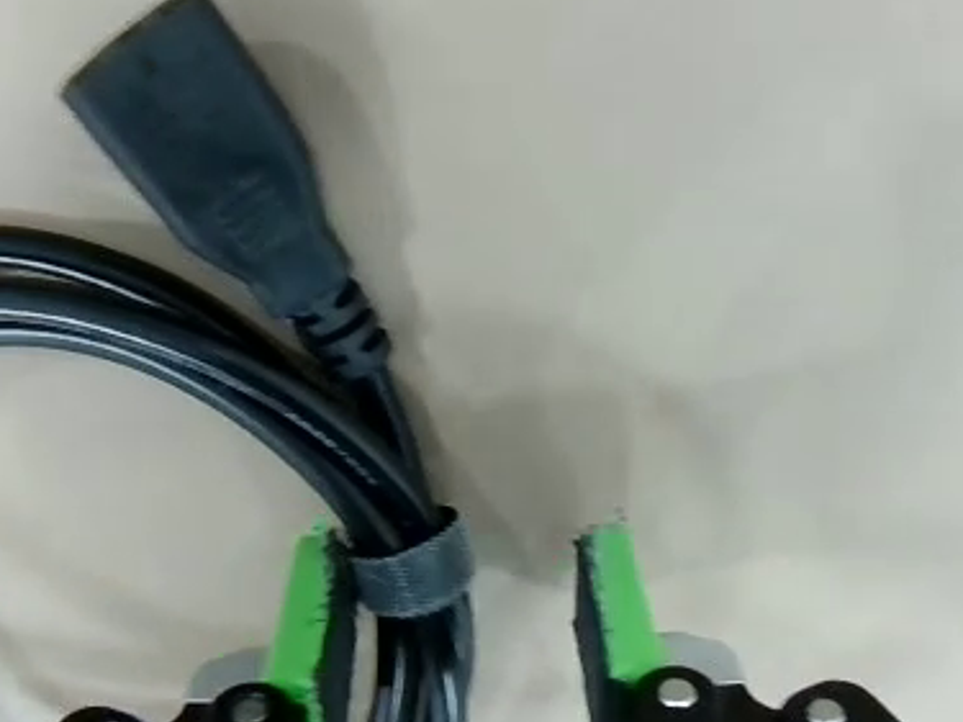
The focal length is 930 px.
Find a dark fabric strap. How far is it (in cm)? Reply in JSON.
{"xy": [409, 584], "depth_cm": 14.0}
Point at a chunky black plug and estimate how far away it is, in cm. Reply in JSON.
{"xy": [175, 98], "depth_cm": 11.1}
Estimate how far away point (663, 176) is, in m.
0.137
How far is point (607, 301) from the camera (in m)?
0.144
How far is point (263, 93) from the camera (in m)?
0.115
